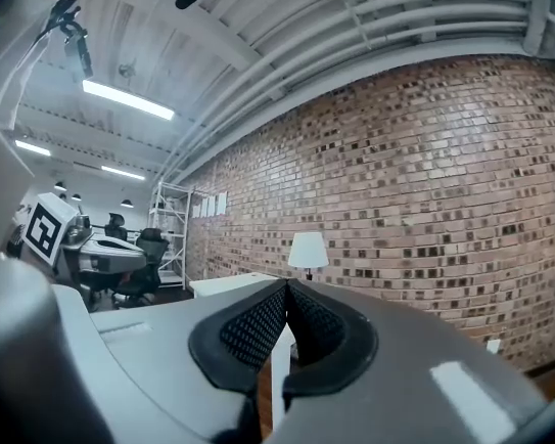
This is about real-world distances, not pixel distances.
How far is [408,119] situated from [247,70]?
1.443 meters

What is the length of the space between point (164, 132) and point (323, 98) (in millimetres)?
3046

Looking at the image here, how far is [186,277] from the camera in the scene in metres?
2.581

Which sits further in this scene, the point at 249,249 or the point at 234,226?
the point at 234,226

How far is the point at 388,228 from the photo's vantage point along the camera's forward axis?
76.5cm

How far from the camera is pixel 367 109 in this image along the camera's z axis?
852mm

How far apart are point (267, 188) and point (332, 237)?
76.9 centimetres

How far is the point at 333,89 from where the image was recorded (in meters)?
1.035

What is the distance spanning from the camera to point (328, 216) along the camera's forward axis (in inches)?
40.21

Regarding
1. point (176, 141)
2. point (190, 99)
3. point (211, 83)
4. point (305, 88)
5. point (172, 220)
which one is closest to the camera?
point (305, 88)

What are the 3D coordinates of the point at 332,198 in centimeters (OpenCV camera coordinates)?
(38.1, -15.5, 100.9)

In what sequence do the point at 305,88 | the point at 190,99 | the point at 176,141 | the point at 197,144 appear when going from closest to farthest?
the point at 305,88
the point at 190,99
the point at 197,144
the point at 176,141

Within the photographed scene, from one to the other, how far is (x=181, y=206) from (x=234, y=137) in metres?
2.040

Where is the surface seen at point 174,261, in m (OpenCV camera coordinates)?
(-2.241, 0.894, 3.035)

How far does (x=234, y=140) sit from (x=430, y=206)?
2.269m

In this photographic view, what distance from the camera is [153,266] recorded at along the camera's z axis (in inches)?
57.79

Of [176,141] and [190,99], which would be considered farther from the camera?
[176,141]

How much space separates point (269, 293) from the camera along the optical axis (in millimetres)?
92

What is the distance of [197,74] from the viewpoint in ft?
4.287

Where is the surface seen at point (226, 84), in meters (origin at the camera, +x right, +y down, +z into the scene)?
(-0.712, -1.777, 1.517)

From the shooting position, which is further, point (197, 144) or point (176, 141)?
point (176, 141)

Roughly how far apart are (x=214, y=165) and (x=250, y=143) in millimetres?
917

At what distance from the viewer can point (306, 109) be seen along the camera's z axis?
122.3 cm
